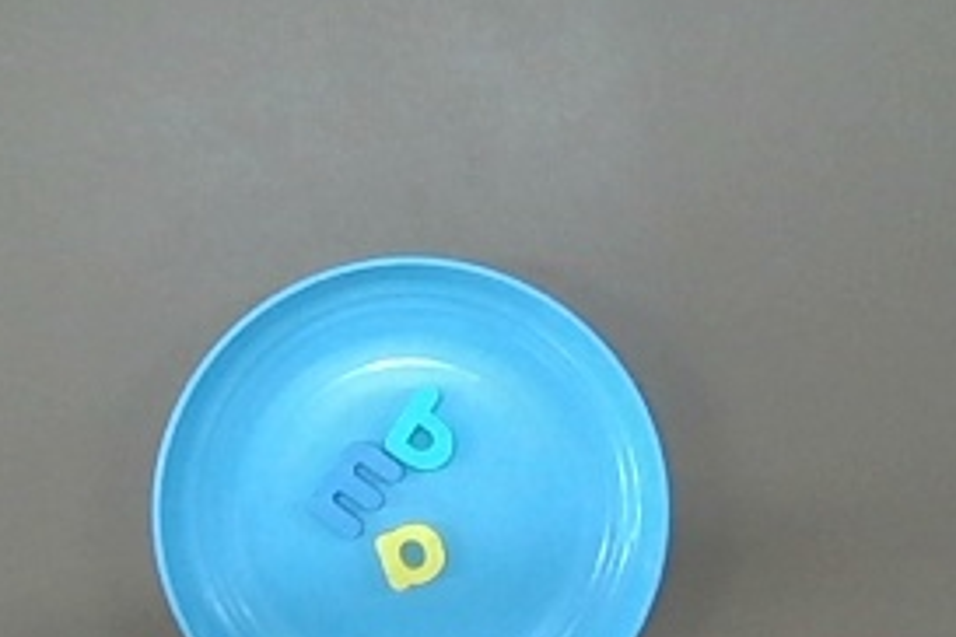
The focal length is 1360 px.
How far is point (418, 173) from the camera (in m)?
0.532
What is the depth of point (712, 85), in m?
0.526
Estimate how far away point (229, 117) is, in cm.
53.2
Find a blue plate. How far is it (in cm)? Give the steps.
Pixel: (411, 509)
Edge pixels: (155, 512), (667, 512)
Size in pixels = 667 - 155 = 512 px
True size ~ 19.6 cm
Distance = focal length * true size / size in pixels = 1360 * 19.6 / 512 = 52.1 cm
